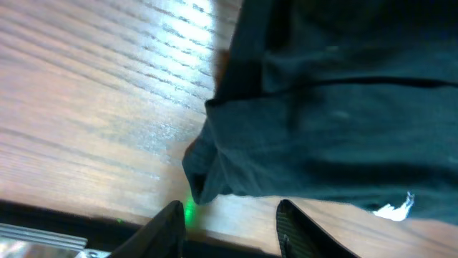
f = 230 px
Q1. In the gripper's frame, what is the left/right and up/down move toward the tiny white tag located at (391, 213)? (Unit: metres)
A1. 0.101 to the right, then 0.038 down

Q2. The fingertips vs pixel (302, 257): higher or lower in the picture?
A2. higher

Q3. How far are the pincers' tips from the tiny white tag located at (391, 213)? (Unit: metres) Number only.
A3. 0.113

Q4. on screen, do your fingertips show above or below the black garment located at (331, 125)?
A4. below

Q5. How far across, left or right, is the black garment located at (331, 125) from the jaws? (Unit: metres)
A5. 0.048 to the right

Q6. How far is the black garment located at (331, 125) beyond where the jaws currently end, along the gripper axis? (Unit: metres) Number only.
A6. 0.028

